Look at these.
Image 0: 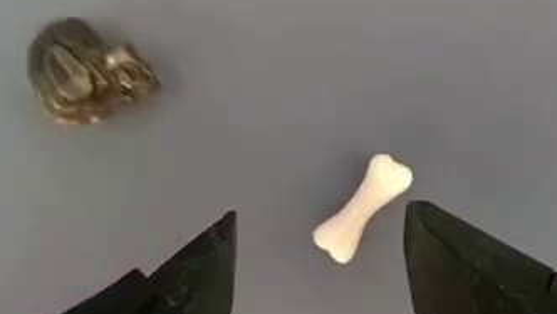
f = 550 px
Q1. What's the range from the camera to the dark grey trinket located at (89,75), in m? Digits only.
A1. 0.101

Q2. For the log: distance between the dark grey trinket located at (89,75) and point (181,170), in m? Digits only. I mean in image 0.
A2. 0.029

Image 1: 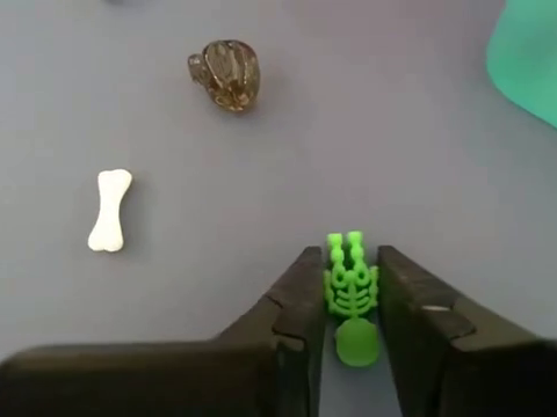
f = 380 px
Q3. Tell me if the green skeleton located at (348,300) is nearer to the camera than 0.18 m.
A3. Yep.

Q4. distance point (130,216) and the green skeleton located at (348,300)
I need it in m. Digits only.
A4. 0.064

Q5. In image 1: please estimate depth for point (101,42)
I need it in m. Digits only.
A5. 0.127

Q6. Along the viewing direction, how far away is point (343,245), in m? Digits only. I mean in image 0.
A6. 0.116

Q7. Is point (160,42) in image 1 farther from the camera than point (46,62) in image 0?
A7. Yep.

